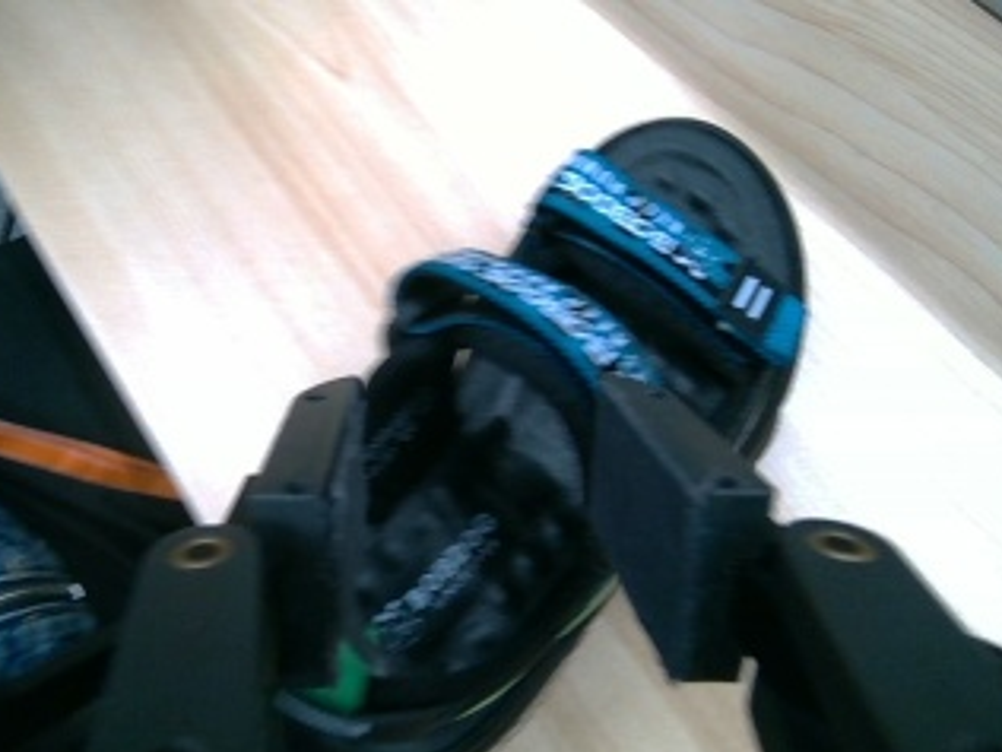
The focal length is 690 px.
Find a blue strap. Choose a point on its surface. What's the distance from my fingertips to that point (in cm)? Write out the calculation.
Where the fingertips would meet: pixel (475, 420), depth ≈ 11.2 cm
Blue strap: pixel (597, 198), depth ≈ 17.3 cm
Ahead = object depth - fingertip depth = 17.3 - 11.2 = 6.1 cm
Right of the fingertips ≈ 3.6 cm
Down from the fingertips ≈ -5.2 cm
Straight-line distance = sqrt(ahead^2 + right^2 + down^2) = sqrt(6.1^2 + 3.6^2 + (-5.2)^2) = 8.8 cm
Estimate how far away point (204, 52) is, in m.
0.26
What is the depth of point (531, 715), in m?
0.19
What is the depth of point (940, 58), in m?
0.22
